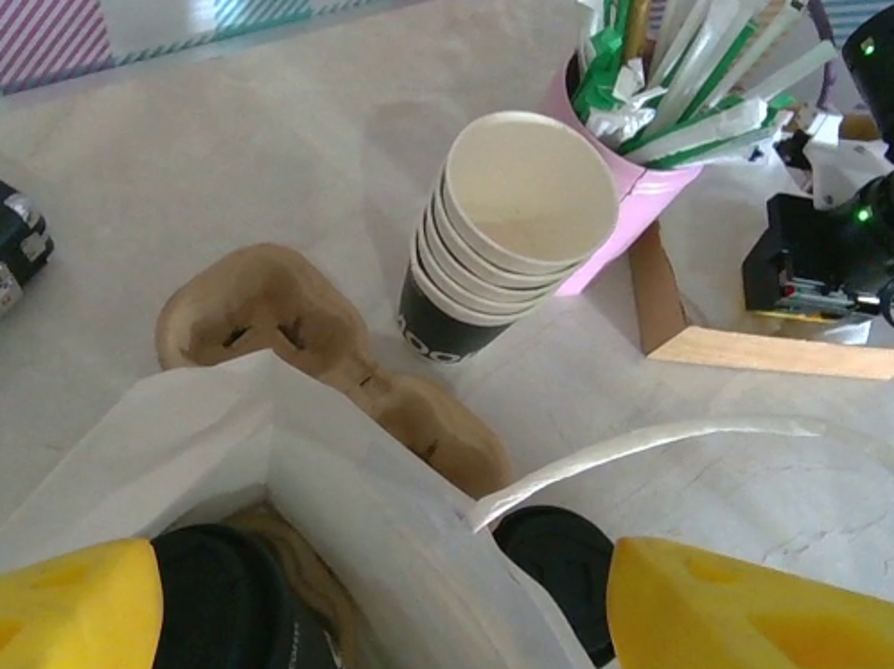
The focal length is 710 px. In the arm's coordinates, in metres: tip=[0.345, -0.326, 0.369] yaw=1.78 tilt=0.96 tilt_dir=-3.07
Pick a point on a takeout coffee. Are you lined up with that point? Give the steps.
Takeout coffee: at (227, 612)
Going straight down, the gripper lands at: (282, 646)
Gap right in the image ≈ -0.021 m
Gap up in the image ≈ 0.012 m
Image right, in the arm's axes = (cos(yaw), sin(yaw)) = (cos(1.78), sin(1.78)) = (-0.208, 0.978)
Image up, in the arm's axes = (-sin(yaw), cos(yaw)) = (-0.978, -0.208)
Move = gap right × image right + gap up × image up = -0.021 × (-0.208, 0.978) + 0.012 × (-0.978, -0.208) = (-0.007, -0.023) m
New position = tip + move = (0.345, -0.326) + (-0.007, -0.023) = (0.338, -0.349) m
Distance to move = √((-0.007)² + (-0.023)²) = 0.024 m
Lined up (within 0.02 m)? 0.024 ≥ 0.02, so no
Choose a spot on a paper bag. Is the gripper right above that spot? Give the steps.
Paper bag: at (354, 472)
Going straight down, the gripper lands at: (282, 646)
Gap right in the image ≈ 0.017 m
Gap up in the image ≈ 0.050 m
Image right, in the arm's axes = (cos(yaw), sin(yaw)) = (cos(1.78), sin(1.78)) = (-0.208, 0.978)
Image up, in the arm's axes = (-sin(yaw), cos(yaw)) = (-0.978, -0.208)
Move = gap right × image right + gap up × image up = 0.017 × (-0.208, 0.978) + 0.050 × (-0.978, -0.208) = (-0.052, 0.006) m
New position = tip + move = (0.345, -0.326) + (-0.052, 0.006) = (0.293, -0.320) m
Distance to move = √((-0.052)² + 0.006²) = 0.052 m
Lined up (within 0.02 m)? 0.052 ≥ 0.02, so no
